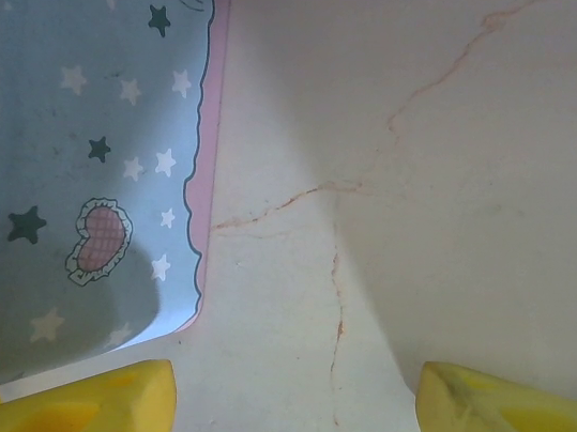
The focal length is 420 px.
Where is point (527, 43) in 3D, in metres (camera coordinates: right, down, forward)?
(0.049, -0.035, 0.086)

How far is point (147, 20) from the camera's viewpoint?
9.4 centimetres

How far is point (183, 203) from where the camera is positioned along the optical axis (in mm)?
111

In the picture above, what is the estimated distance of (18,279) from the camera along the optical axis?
0.075 meters

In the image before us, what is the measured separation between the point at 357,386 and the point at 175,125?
0.255 ft

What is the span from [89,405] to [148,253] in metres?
0.038

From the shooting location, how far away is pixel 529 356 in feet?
0.274

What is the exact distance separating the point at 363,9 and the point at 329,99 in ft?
0.074

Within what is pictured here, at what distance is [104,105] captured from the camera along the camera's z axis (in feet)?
0.284

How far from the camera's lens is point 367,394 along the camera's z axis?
99 millimetres

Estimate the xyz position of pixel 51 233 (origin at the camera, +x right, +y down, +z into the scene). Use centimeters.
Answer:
(-4.5, 0.3, 8.0)

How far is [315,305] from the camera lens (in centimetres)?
10.6

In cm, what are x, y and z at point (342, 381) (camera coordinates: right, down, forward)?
(1.3, 4.1, 10.2)

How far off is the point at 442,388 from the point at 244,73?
0.092 metres

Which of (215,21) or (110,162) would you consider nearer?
(110,162)

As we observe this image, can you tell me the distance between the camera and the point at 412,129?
0.315ft

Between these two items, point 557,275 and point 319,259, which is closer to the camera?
point 557,275

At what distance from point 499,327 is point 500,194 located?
0.028 meters

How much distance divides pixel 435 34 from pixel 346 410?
9.0 cm

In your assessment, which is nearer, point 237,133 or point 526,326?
point 526,326

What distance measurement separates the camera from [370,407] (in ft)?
0.323
